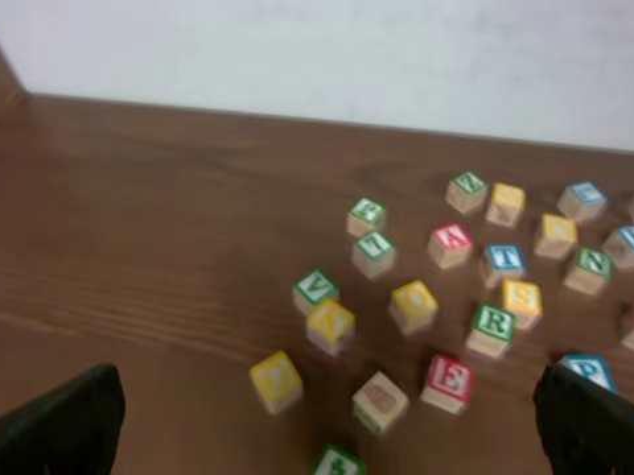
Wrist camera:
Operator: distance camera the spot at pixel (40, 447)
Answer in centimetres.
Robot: 7.0 cm
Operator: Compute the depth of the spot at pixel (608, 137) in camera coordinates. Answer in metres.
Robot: 0.535 m
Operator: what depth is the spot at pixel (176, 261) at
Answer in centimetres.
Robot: 43.7 cm
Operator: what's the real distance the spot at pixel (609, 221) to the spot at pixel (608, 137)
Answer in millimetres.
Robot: 137 mm
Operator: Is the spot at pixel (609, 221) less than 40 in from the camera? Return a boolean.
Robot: true
